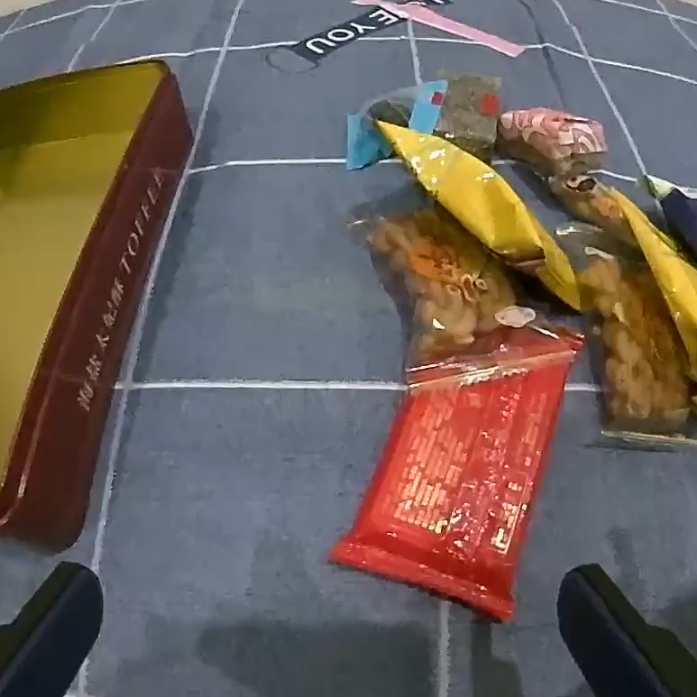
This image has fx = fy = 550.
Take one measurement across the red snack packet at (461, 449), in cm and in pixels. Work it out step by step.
Physical span ≈ 5.4 cm
Opposite edges: (393, 425), (539, 477)
Apparent span = sqrt((539 - 393)^2 + (477 - 425)^2) = 155 px
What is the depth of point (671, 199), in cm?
20.6
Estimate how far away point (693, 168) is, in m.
0.25
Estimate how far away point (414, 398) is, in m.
0.19
